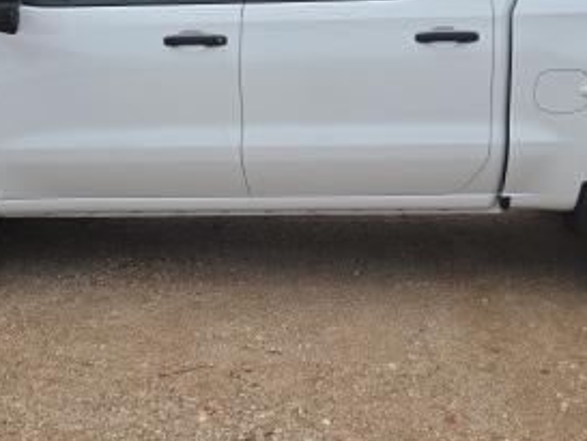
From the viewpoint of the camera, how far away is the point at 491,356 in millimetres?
3899

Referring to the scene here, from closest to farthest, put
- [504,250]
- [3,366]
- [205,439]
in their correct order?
1. [205,439]
2. [3,366]
3. [504,250]

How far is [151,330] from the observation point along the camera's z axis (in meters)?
4.17

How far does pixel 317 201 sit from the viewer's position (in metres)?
4.35

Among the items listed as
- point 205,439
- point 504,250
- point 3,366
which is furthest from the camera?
point 504,250

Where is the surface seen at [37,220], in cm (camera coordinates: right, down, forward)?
(-151, -1, 579)

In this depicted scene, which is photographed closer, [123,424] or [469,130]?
[123,424]

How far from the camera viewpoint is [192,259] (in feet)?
16.6

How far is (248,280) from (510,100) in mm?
1541

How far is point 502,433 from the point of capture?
328 cm

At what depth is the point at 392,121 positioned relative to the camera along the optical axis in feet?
13.8

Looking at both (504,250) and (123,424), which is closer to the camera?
(123,424)

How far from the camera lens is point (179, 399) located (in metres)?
3.55

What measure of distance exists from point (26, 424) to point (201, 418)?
586 millimetres

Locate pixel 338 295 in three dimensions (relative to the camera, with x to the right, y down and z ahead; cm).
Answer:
(21, 35, 455)

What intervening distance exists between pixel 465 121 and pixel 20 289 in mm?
2220

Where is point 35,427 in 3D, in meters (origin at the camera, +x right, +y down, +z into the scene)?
(-0.87, 0.69, 3.36)

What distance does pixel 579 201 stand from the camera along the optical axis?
430 centimetres

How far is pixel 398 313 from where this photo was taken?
434 centimetres

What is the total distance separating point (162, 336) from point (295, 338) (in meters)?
0.56

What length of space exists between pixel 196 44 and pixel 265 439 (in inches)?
68.5

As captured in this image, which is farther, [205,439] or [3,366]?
[3,366]

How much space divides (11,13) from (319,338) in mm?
1872
